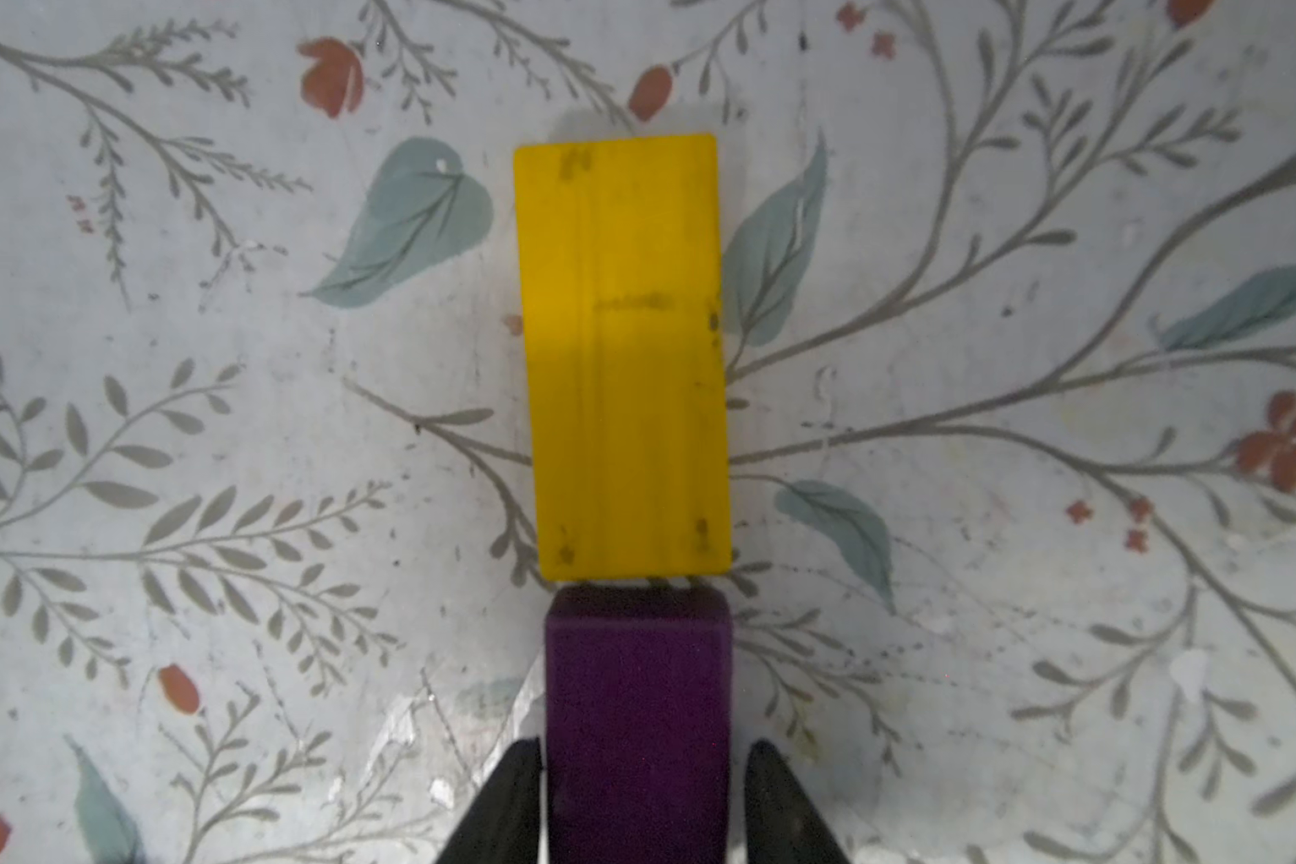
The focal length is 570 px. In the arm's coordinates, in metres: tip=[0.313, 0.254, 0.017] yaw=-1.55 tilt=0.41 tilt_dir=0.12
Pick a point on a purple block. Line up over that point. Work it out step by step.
Purple block: at (637, 762)
Where the gripper would land: (650, 775)
Offset right in the picture ≈ -0.002 m
Offset up in the picture ≈ 0.006 m
Picture right, in the arm's axes = (cos(yaw), sin(yaw)) = (cos(-1.55), sin(-1.55)) = (0.021, -1.000)
Picture up, in the arm's axes = (-sin(yaw), cos(yaw)) = (1.000, 0.021)
Move = offset right · picture right + offset up · picture up = -0.002 · (0.021, -1.000) + 0.006 · (1.000, 0.021) = (0.006, 0.002) m
New position = tip + move = (0.313, 0.254) + (0.006, 0.002) = (0.319, 0.256) m
Length of the move = √(0.006² + 0.002²) = 0.006 m
Lined up to begin with (within 0.02 m)? 0.006 < 0.02, so yes
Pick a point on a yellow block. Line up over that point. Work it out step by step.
Yellow block: at (626, 357)
Where the gripper would land: (650, 775)
Offset right in the picture ≈ -0.004 m
Offset up in the picture ≈ 0.064 m
Picture right, in the arm's axes = (cos(yaw), sin(yaw)) = (cos(-1.55), sin(-1.55)) = (0.021, -1.000)
Picture up, in the arm's axes = (-sin(yaw), cos(yaw)) = (1.000, 0.021)
Move = offset right · picture right + offset up · picture up = -0.004 · (0.021, -1.000) + 0.064 · (1.000, 0.021) = (0.064, 0.005) m
New position = tip + move = (0.313, 0.254) + (0.064, 0.005) = (0.377, 0.259) m
Length of the move = √(0.064² + 0.005²) = 0.064 m
Lined up to begin with (within 0.02 m)? 0.064 ≥ 0.02, so no
